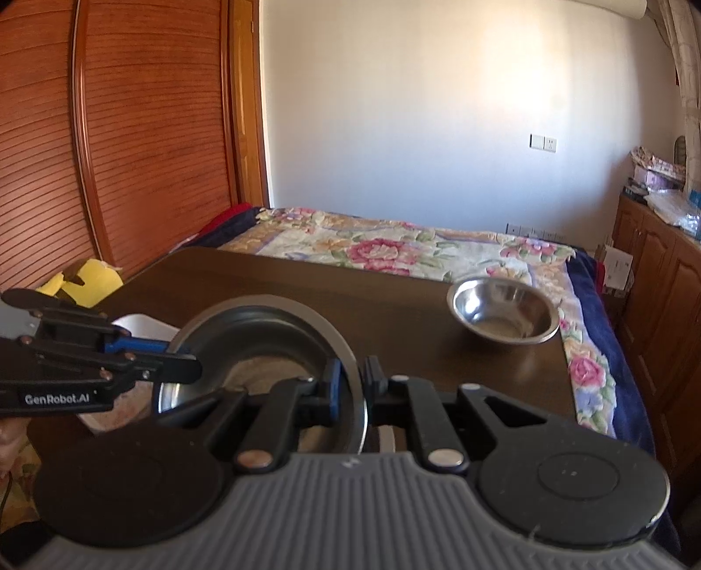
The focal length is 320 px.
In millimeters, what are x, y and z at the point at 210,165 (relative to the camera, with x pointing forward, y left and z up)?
(1160, 590, 503)

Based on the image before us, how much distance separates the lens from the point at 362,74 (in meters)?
1.714

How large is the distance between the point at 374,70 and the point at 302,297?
187.2 centimetres

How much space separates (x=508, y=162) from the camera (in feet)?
5.475

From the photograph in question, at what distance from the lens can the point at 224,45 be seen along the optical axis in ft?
3.215

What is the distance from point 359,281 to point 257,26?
233.3 cm

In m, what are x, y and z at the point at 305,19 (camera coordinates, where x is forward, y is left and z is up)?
(1.613, 0.337, 1.829)

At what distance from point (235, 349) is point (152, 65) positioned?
116.0 centimetres

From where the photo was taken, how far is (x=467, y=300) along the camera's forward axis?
355 millimetres

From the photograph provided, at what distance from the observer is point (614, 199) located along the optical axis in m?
1.456

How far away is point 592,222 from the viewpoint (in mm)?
1594

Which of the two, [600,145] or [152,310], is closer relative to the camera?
[152,310]

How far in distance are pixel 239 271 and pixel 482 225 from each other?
5.832 ft

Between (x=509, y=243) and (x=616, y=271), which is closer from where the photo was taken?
(x=509, y=243)

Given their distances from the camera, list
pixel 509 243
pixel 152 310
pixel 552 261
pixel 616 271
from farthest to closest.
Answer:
pixel 616 271
pixel 509 243
pixel 552 261
pixel 152 310

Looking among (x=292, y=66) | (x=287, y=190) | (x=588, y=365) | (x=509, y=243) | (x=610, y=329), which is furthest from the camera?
(x=287, y=190)

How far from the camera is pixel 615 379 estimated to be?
573 millimetres

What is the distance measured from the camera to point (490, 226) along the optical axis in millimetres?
1901

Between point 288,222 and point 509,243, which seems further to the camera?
point 288,222

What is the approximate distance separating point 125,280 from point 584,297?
151.5 cm

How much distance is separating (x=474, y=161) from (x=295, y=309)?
1925 mm

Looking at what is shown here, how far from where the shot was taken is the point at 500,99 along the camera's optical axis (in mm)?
1501

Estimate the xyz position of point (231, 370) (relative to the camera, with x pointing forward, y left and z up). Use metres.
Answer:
(0.170, 0.070, -0.046)
